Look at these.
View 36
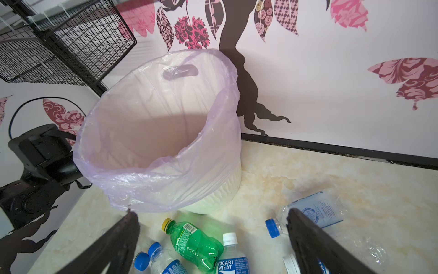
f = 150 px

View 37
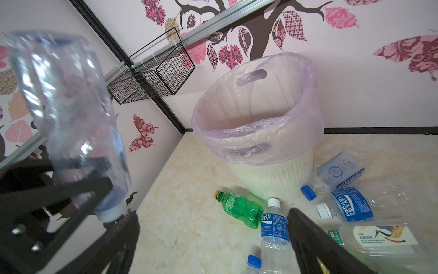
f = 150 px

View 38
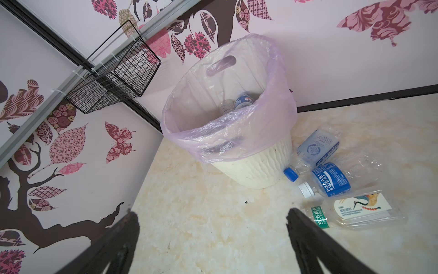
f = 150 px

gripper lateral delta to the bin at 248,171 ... right: 0.09 m
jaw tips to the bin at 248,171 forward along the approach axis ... 0.21 m
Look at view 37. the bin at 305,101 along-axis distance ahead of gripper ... 0.16 m
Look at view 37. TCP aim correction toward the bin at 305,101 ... right: 0.14 m, up: 0.02 m
